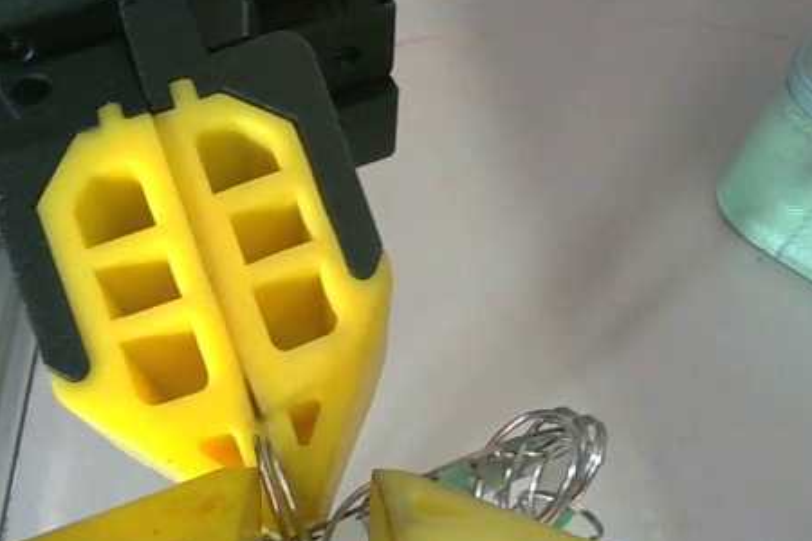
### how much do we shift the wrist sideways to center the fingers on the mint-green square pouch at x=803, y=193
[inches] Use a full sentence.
The off-center distance of the mint-green square pouch at x=803, y=193 from the gripper centerline is 9.2 inches right.

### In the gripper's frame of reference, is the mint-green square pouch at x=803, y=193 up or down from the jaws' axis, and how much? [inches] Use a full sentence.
The up/down offset of the mint-green square pouch at x=803, y=193 from the tool axis, in gripper coordinates, is 2.2 inches down.

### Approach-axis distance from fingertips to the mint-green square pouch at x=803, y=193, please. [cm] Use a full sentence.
The along-axis distance from the fingertips to the mint-green square pouch at x=803, y=193 works out to 24.5 centimeters.

